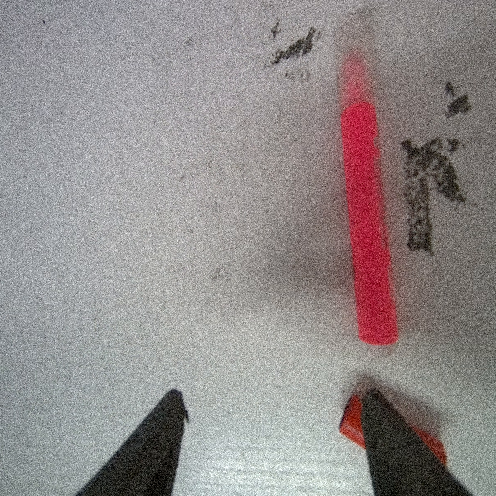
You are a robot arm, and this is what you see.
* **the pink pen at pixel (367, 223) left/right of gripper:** right
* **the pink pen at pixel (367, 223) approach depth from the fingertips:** 0.04m
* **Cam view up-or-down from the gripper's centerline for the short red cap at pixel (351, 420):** down
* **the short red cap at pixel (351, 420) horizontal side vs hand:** right
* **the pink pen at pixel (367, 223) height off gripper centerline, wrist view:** up 0.04m
